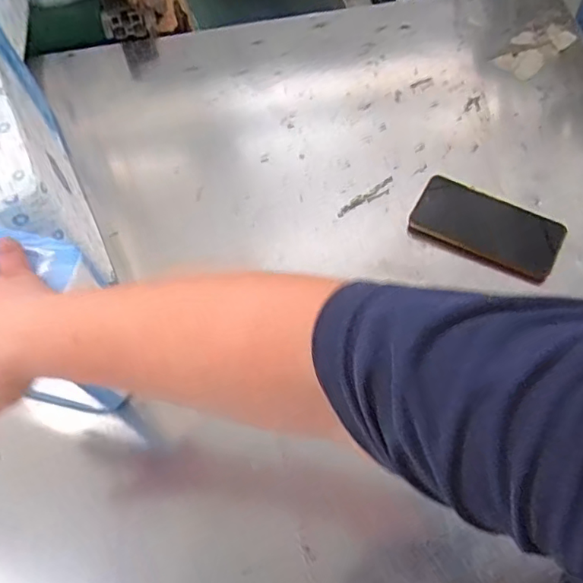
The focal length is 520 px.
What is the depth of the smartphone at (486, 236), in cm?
55.7
